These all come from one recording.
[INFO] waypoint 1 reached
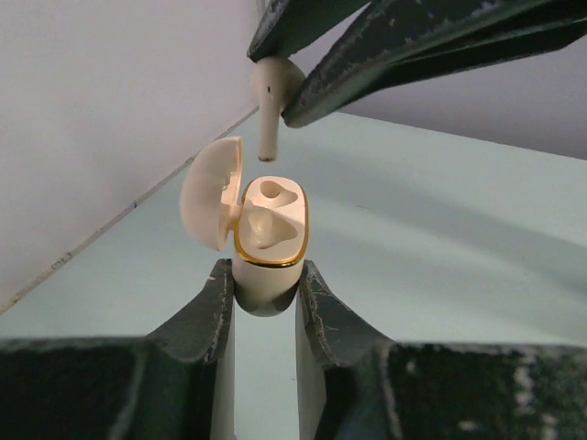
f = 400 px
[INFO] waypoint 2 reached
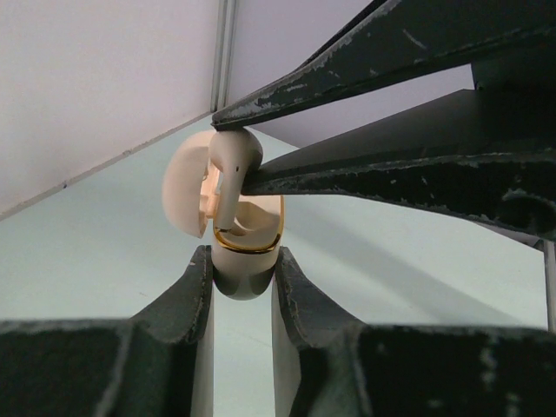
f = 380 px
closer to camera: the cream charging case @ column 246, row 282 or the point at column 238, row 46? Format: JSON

{"result": "cream charging case @ column 246, row 282"}

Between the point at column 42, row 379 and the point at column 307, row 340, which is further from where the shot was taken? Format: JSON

{"result": "point at column 307, row 340"}

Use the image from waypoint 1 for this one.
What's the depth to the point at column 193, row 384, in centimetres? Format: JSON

{"result_cm": 6.3}

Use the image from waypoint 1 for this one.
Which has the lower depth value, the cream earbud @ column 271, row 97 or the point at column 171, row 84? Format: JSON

{"result": "cream earbud @ column 271, row 97"}

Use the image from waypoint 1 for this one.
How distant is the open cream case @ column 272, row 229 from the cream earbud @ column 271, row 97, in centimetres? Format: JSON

{"result_cm": 3.8}

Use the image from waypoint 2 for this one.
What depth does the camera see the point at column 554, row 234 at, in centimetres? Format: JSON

{"result_cm": 6.7}

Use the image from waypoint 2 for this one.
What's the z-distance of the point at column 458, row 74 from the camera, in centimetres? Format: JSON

{"result_cm": 65.6}

